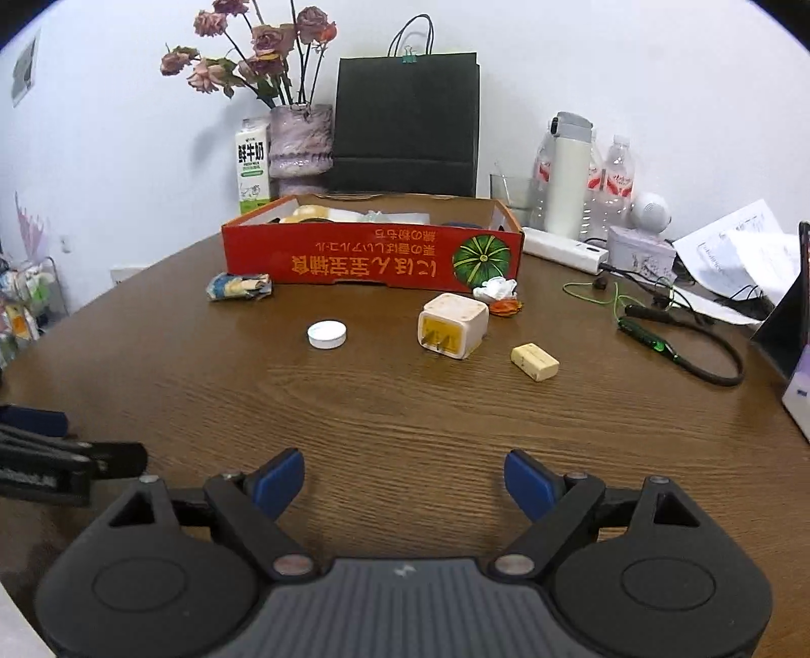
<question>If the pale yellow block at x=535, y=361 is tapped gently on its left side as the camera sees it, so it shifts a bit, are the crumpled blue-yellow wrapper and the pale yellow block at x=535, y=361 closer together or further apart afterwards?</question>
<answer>further apart</answer>
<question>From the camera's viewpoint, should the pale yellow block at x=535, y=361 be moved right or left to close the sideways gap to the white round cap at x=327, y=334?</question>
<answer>left</answer>
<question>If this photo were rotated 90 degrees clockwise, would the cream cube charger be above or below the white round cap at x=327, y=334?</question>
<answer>below</answer>
